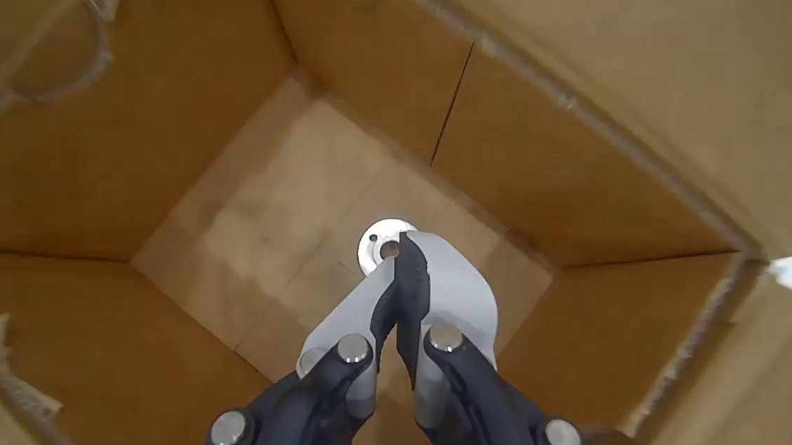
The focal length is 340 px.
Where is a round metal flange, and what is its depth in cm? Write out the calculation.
Pixel: (379, 242)
Endpoints: (357, 257), (409, 223)
Span in pixels = √((409 - 357)² + (257 - 223)²) = 62 px
Real span ≈ 5.1 cm
Distance = focal length × real span / span in pixels = 340 × 5.1 / 62 = 28.0 cm
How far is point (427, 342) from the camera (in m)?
0.087
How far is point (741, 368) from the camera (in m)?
0.114
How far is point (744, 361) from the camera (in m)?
0.115
